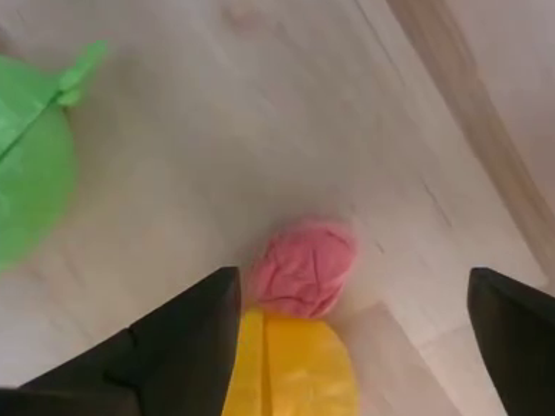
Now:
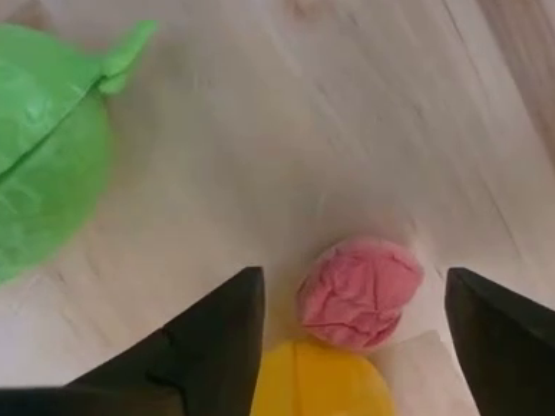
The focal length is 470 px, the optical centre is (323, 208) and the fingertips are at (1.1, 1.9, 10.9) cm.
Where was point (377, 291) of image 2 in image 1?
[317, 264]
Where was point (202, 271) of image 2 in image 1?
[167, 259]
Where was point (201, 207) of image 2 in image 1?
[161, 201]
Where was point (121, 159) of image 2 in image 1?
[84, 163]
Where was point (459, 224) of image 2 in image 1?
[394, 203]
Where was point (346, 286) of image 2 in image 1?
[289, 262]
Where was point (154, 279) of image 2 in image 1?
[123, 268]
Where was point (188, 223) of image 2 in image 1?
[150, 216]
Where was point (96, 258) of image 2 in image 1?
[68, 252]
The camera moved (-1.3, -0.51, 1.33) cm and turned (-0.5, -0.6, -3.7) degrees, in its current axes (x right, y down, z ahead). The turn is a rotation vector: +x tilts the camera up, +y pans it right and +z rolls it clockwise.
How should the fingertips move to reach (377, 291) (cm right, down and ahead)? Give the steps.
Match in image 1: (317, 264)
Lens distortion: small
Corrected for the turn = (317, 264) rotated by (0.5, 0.6, 3.7) degrees = (318, 259)
Shift in x = 318 - 377 = -59 px
Pixels from centre = 318 - 323 = -5 px
Depth = (focal length * move right - pixels from centre * move ahead) / shift = (470 * (-1.3) - (-5) * 1.33) / (-59) = (-611 - (-6.65)) / (-59) = -604.35 / (-59) = 10.2 cm
Right of the camera = (x - centre x) * depth / focal length = (377 - 323) * 10.2 / 470 = 1.2 cm
Down from the camera = (y - centre y) * depth / focal length = (291 - 208) * 10.2 / 470 = 1.8 cm
Offset = (right, down, depth) - fingertips = (1.2, 1.8, 10.2) - (1.1, 1.9, 10.9) = (0.1, -0.1, -0.7) cm
Between the fingers? yes
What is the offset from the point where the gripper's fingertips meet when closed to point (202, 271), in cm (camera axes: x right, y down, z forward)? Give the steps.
Match in image 1: (167, 259)
Lens distortion: small
Corrected for the turn = (167, 259) rotated by (0.5, 0.6, 3.7) degrees = (170, 245)
Shift in x = 170 - 202 = -32 px
Pixels from centre = 170 - 323 = -153 px
Depth = (focal length * move right - pixels from centre * move ahead) / shift = (470 * (-1.3) - (-153) * 1.33) / (-32) = (-611 - (-203.49)) / (-32) = -407.51 / (-32) = 12.7 cm
Right of the camera = (x - centre x) * depth / focal length = (202 - 323) * 12.7 / 470 = -3.3 cm
Down from the camera = (y - centre y) * depth / focal length = (271 - 208) * 12.7 / 470 = 1.7 cm
Offset = (right, down, depth) - fingertips = (-3.3, 1.7, 12.7) - (1.1, 1.9, 10.9) = (-4.4, -0.2, 1.8) cm
Between the fingers? no
